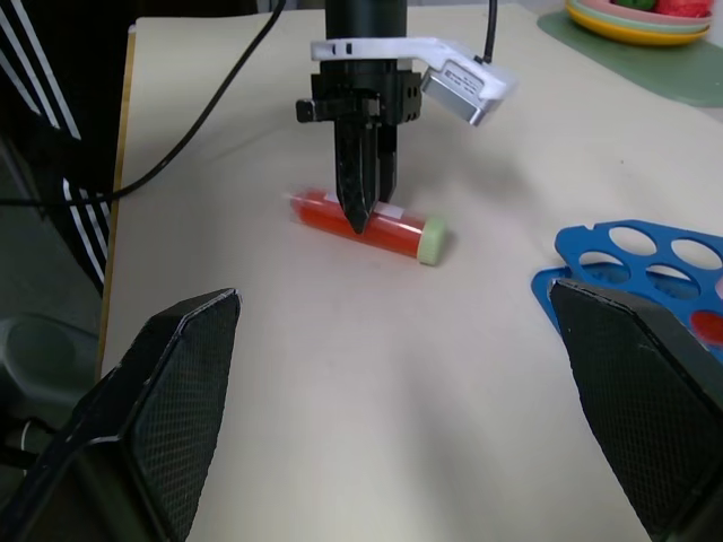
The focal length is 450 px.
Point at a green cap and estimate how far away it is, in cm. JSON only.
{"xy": [435, 228], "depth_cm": 28.5}
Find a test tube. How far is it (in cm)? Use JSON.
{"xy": [400, 232], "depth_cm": 29.1}
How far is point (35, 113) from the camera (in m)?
0.760
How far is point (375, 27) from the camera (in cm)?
24.1
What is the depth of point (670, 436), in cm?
6.3
